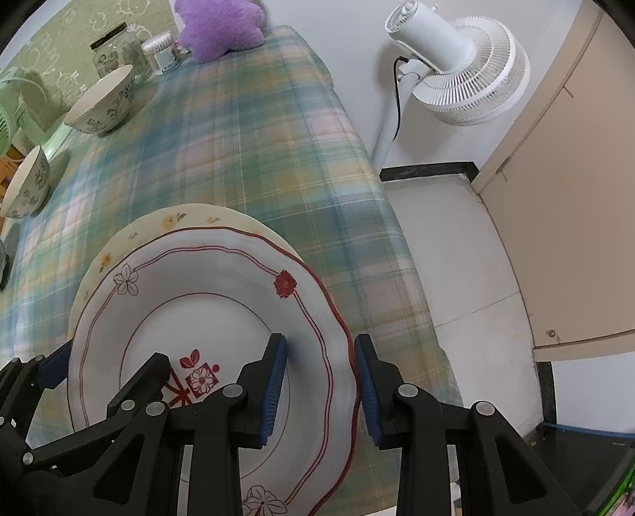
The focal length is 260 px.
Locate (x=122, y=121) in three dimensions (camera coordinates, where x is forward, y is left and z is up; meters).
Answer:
(0.268, 0.293, 0.214)

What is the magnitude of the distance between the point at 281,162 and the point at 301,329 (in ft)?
0.52

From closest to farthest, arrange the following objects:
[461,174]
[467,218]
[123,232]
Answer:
[123,232] < [467,218] < [461,174]

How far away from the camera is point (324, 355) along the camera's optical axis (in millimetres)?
105

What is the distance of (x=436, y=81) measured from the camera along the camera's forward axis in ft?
1.27

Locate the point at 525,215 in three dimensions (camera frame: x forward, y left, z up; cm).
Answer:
(78.5, -83.3, 18.9)

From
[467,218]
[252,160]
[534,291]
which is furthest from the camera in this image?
[467,218]

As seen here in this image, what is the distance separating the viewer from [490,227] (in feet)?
3.29

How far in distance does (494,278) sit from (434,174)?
1.778ft

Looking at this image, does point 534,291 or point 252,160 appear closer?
point 252,160

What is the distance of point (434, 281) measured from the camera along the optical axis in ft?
3.04

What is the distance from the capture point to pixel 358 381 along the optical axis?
0.09m

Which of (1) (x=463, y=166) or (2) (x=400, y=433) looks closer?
(2) (x=400, y=433)

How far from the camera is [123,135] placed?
254mm

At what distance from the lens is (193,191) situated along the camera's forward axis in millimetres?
210

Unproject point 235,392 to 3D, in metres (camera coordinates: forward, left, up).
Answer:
(0.072, 0.027, -0.043)

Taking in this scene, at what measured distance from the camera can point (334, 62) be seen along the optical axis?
1.623 feet

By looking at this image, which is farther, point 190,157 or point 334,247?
point 190,157

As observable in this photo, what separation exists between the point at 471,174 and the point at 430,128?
445 mm

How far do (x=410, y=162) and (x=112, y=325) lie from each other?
42.80 inches

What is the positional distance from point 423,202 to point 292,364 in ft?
3.55

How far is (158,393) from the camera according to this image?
9.2cm

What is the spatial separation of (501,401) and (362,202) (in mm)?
1092
